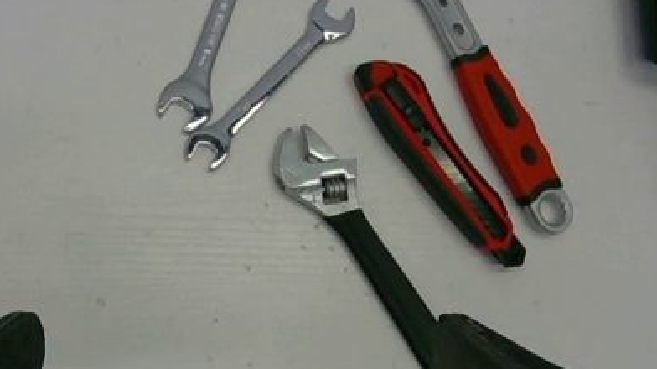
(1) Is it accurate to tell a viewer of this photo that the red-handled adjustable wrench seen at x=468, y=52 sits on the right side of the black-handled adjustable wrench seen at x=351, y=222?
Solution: Yes
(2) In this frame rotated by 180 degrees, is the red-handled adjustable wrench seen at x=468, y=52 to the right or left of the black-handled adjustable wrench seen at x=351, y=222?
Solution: Left
